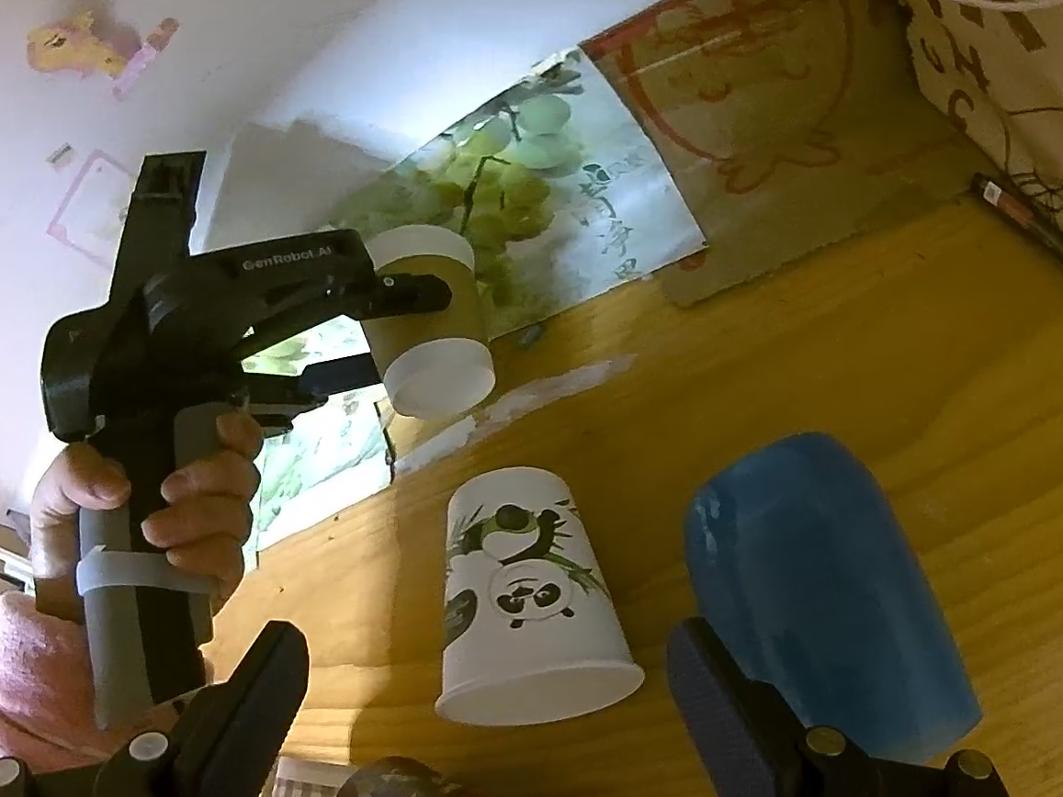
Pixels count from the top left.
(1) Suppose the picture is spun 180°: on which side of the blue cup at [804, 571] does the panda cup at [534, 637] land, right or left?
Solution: right
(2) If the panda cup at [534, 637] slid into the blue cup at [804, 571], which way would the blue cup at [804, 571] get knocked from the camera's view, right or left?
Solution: right
